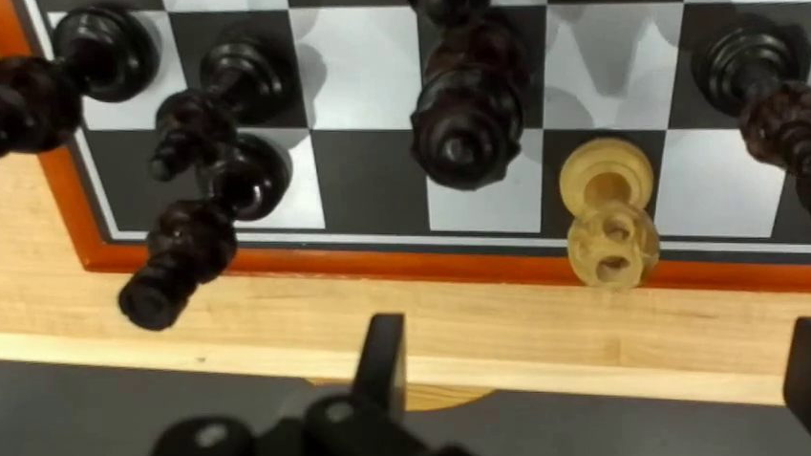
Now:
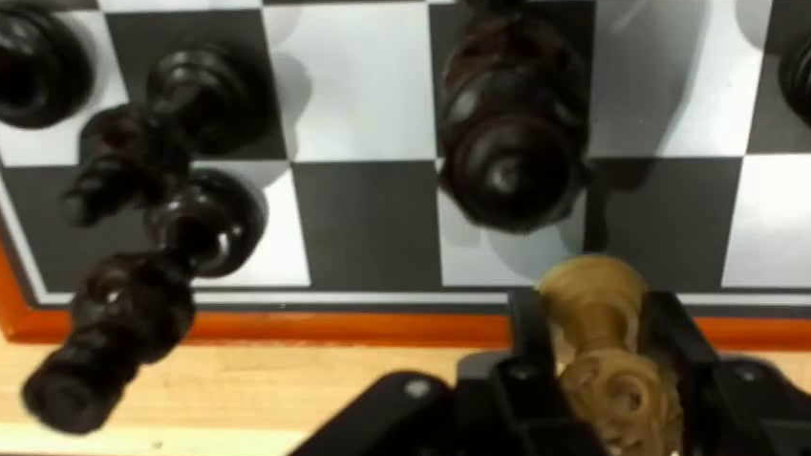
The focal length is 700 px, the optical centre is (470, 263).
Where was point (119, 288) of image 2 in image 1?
[182, 226]
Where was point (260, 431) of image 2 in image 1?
[285, 349]
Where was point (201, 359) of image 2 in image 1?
[237, 288]
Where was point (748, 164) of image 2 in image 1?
[669, 137]
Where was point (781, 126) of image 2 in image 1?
[697, 107]
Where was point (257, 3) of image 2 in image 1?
[284, 5]
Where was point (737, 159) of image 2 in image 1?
[661, 132]
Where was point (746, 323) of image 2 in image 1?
[672, 265]
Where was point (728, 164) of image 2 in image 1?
[654, 136]
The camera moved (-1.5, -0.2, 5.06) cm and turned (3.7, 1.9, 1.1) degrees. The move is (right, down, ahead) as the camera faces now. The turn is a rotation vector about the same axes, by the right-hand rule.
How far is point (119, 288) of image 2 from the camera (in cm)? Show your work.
In image 1: (182, 226)
Lens distortion: small
With the camera's turn undone = (182, 226) rotated by (-3.7, -1.9, -1.1) degrees = (155, 277)
Parallax in x = 155 - 119 = 36 px
Pixels from centre = 155 - 470 = -315 px
Depth = (focal length * move right - pixels from centre * move ahead) / parallax = (700 * (-1.5) - (-315) * 5.06) / 36 = (-1050 - (-1593.9)) / 36 = 543.9 / 36 = 15.1 cm
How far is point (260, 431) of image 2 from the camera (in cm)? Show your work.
In image 1: (285, 349)
Lens distortion: small
With the camera's turn undone = (285, 349) rotated by (-3.7, -1.9, -1.1) degrees = (260, 400)
Parallax in y = 400 - 431 = -31 px
Pixels from centre = 400 - 263 = 137 px
Depth = (focal length * move down - pixels from centre * move ahead) / parallax = (700 * (-0.2) - 137 * 5.06) / (-31) = (-140 - 693.22) / (-31) = -833.22 / (-31) = 26.9 cm
